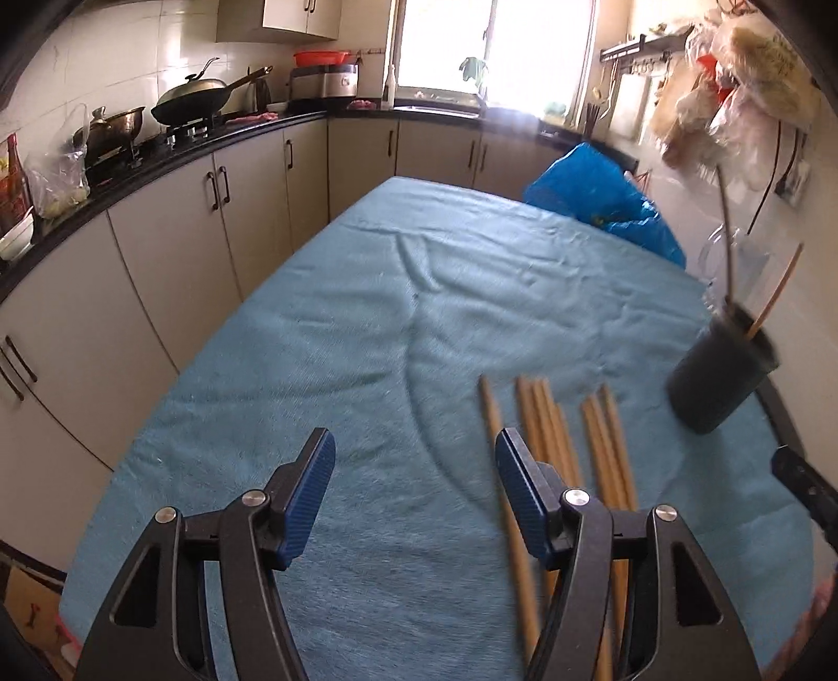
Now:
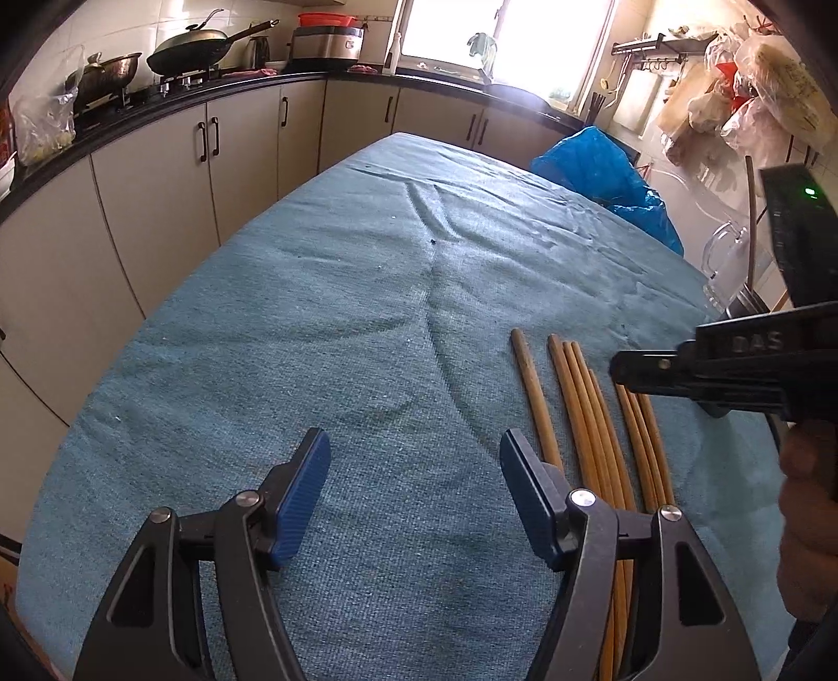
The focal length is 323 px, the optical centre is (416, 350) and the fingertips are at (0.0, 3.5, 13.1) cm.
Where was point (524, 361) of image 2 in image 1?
[489, 403]
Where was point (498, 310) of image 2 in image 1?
[471, 357]
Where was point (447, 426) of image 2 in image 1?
[415, 462]
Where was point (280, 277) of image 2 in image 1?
[282, 342]
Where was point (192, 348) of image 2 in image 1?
[215, 404]
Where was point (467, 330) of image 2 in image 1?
[439, 378]
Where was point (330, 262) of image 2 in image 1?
[324, 325]
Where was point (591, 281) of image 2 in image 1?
[570, 314]
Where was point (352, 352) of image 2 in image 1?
[340, 404]
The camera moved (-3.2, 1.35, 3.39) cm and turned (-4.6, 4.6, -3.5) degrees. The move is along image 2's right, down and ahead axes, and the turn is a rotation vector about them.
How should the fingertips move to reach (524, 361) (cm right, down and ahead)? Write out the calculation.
Same point in image 1: (489, 403)
Lens distortion: small
Without the rotation = (489, 403) rotated by (4.6, -4.6, 3.5) degrees = (459, 380)
Shift in x = 459 - 524 = -65 px
Pixels from centre = 459 - 416 = 43 px
Depth = (focal length × move right - pixels from centre × move ahead) / shift = (323 × (-3.2) - 43 × 3.39) / (-65) = (-1033.6 - 145.77) / (-65) = -1179.37 / (-65) = 18.1 cm
Right of the camera ≈ 6.4 cm
Down from the camera ≈ 0.6 cm
From the fingertips = (right, down, depth) - fingertips = (6.4, 0.6, 18.1) - (0.0, 3.5, 13.1) = (6.4, -2.9, 5.0) cm
Would the fingertips close on that exact spot? no
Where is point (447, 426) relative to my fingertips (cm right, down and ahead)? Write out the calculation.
Same point in image 1: (415, 462)
Lens distortion: small
Without the rotation = (415, 462) rotated by (4.6, -4.6, 3.5) degrees = (383, 433)
Shift in x = 383 - 447 = -64 px
Pixels from centre = 383 - 416 = -33 px
Depth = (focal length × move right - pixels from centre × move ahead) / shift = (323 × (-3.2) - (-33) × 3.39) / (-64) = (-1033.6 - (-111.87)) / (-64) = -921.73 / (-64) = 14.4 cm
Right of the camera = (x - centre x) × depth / focal length = (447 - 416) × 14.4 / 323 = 1.4 cm
Down from the camera = (y - centre y) × depth / focal length = (426 - 350) × 14.4 / 323 = 3.4 cm
From the fingertips = (right, down, depth) - fingertips = (1.4, 3.4, 14.4) - (0.0, 3.5, 13.1) = (1.4, -0.1, 1.3) cm
Would the fingertips close on that exact spot? maybe
